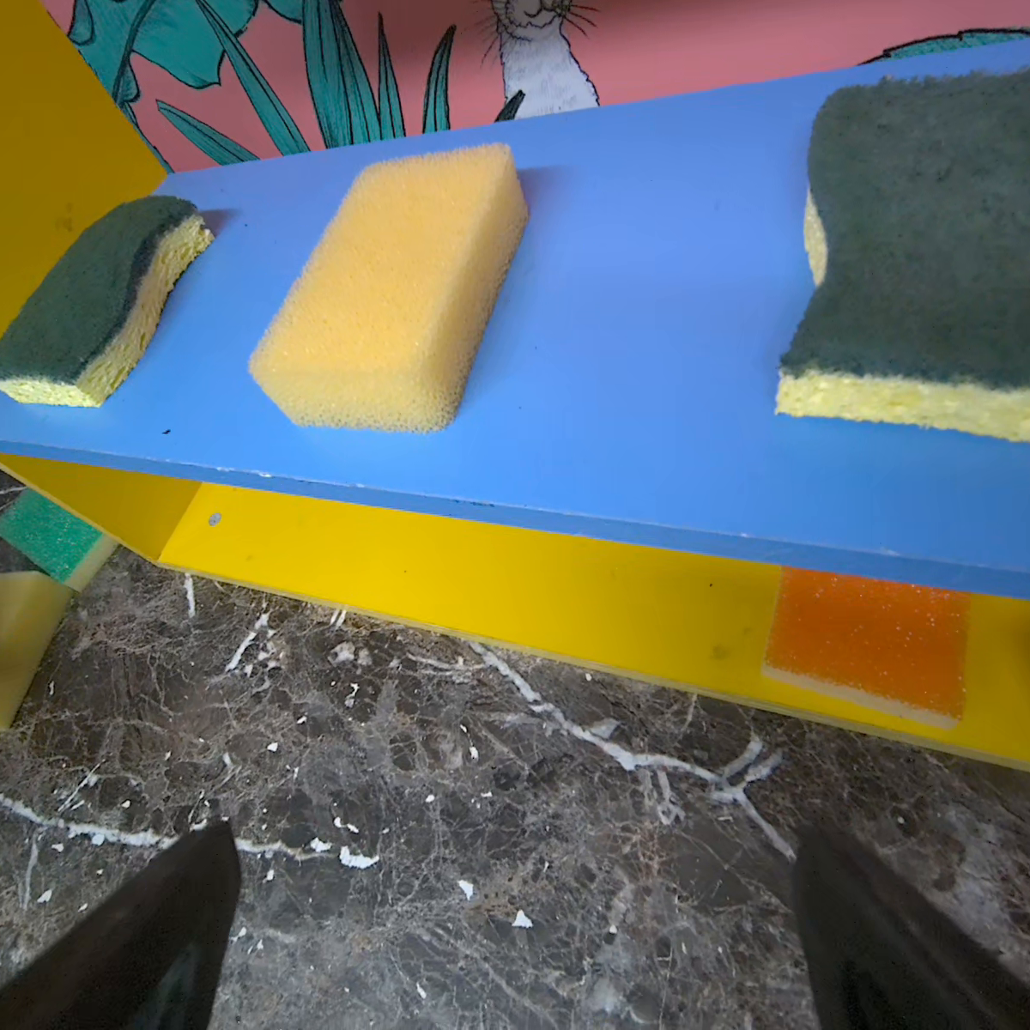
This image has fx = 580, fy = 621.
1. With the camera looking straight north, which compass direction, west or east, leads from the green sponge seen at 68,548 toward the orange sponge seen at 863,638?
east
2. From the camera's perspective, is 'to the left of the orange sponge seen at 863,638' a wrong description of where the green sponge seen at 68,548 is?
no
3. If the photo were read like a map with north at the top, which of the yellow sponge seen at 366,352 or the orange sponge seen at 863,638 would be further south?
the orange sponge
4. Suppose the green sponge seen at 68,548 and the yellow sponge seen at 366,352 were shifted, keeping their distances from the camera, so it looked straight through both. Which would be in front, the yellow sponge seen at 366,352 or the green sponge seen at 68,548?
the yellow sponge
